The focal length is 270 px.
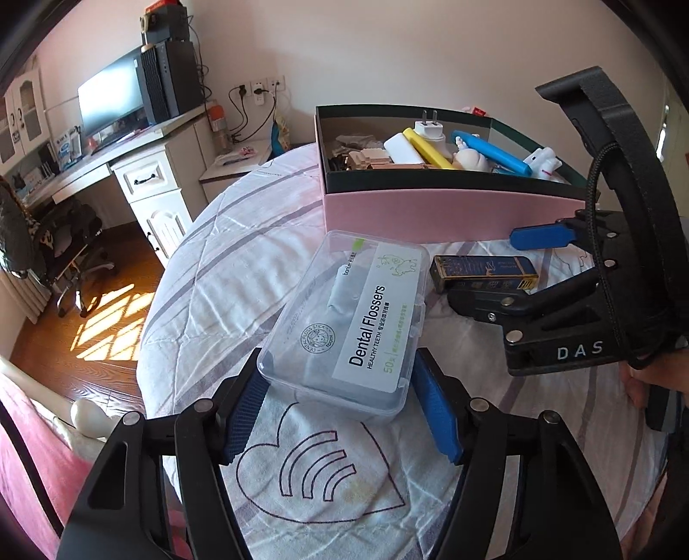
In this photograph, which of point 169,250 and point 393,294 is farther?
point 169,250

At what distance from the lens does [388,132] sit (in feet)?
1.08

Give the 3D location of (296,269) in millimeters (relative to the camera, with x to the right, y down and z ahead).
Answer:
(-27, -9, 168)

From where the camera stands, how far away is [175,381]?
0.381ft

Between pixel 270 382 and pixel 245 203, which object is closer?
pixel 270 382

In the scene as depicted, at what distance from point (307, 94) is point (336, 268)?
1318mm

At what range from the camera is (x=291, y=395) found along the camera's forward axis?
0.11 m

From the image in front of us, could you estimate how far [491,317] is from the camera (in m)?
0.12

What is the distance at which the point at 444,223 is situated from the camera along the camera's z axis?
0.574 feet

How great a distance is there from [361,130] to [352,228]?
0.23 meters

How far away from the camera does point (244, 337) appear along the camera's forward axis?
0.14 meters

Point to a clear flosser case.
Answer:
(351, 328)

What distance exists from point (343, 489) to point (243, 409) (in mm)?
52

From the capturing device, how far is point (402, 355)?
9.4cm

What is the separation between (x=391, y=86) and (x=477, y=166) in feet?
3.94

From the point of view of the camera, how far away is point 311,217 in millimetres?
208

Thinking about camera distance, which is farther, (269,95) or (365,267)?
(269,95)

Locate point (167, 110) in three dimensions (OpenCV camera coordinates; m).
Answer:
(-0.711, -0.717, 0.751)
